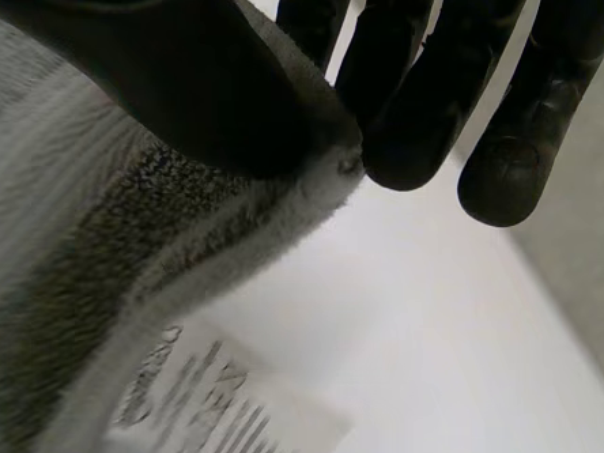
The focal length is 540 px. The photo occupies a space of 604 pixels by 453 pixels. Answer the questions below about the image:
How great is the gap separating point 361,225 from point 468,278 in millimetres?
136

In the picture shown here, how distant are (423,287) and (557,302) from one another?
0.829 ft

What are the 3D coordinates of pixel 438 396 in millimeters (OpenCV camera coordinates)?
(96, 119, 371)

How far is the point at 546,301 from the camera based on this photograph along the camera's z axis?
0.591 metres

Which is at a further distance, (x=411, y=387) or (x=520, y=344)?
(x=520, y=344)

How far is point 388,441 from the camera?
1.049 ft

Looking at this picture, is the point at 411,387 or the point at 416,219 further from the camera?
the point at 416,219

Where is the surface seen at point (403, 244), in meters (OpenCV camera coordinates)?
(0.088, 0.015, 0.461)

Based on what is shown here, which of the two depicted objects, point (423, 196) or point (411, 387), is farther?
point (423, 196)

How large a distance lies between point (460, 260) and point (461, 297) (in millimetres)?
48

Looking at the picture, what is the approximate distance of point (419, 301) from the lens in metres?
0.426

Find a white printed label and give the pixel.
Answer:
(227, 429)

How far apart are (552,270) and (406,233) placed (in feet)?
0.774

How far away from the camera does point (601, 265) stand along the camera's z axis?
22.25 inches

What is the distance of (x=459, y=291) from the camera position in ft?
1.554

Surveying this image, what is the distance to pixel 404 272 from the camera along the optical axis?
0.437 meters

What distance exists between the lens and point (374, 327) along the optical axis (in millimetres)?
374

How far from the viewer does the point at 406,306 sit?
411 millimetres
